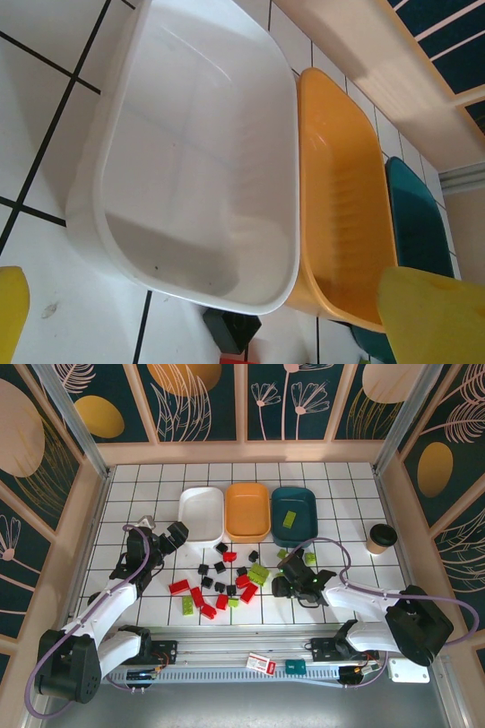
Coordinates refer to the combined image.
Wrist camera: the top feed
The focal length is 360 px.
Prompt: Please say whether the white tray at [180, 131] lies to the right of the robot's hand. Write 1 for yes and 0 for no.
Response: 0

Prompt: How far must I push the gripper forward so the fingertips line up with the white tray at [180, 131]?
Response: 21.0 cm

